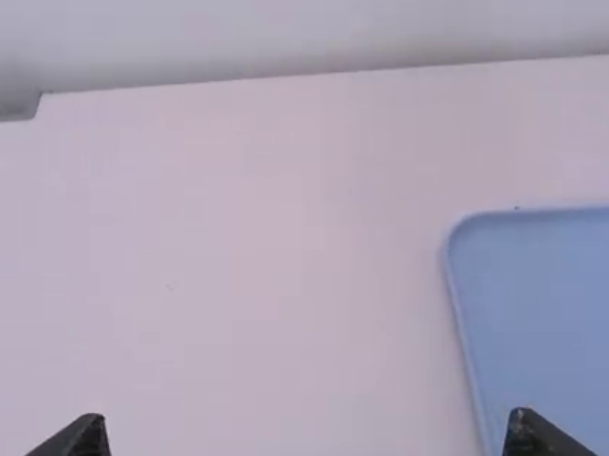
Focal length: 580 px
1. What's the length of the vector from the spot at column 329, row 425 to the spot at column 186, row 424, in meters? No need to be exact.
0.08 m
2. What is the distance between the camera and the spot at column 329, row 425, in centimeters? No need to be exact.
33 cm
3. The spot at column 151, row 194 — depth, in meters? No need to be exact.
0.44 m
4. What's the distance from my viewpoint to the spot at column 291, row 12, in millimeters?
490 mm
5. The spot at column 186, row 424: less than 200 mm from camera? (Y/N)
N
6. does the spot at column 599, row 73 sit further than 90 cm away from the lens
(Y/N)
N
